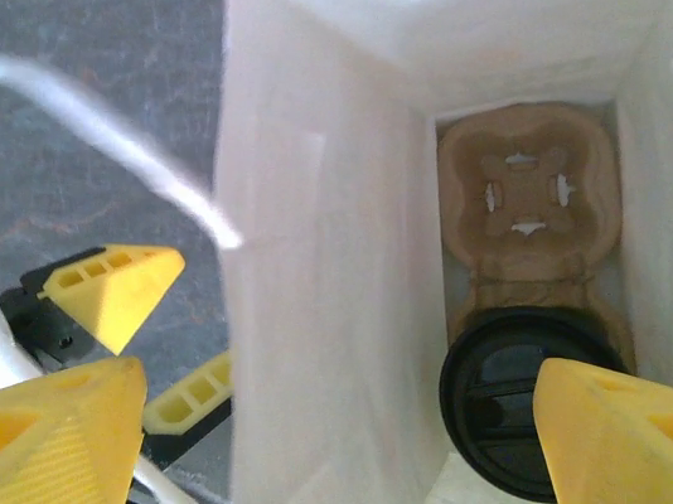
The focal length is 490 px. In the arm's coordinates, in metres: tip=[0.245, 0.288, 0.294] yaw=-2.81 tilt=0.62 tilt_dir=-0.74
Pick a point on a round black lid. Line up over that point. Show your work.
Round black lid: pixel (490, 368)
Going straight down, the gripper lands at: (466, 274)
Gap right in the image ≈ 0.021 m
Gap up in the image ≈ -0.036 m
Image right, in the arm's axes = (cos(yaw), sin(yaw)) = (cos(-2.81), sin(-2.81)) = (-0.946, -0.326)
Image up, in the arm's axes = (-sin(yaw), cos(yaw)) = (0.326, -0.946)
Move = gap right · image right + gap up · image up = 0.021 · (-0.946, -0.326) + (-0.036) · (0.326, -0.946) = (-0.032, 0.027) m
New position = tip + move = (0.245, 0.288) + (-0.032, 0.027) = (0.213, 0.315) m
Length of the move = √((-0.032)² + 0.027²) = 0.042 m
Lined up to begin with (within 0.02 m)? 0.042 ≥ 0.02, so no
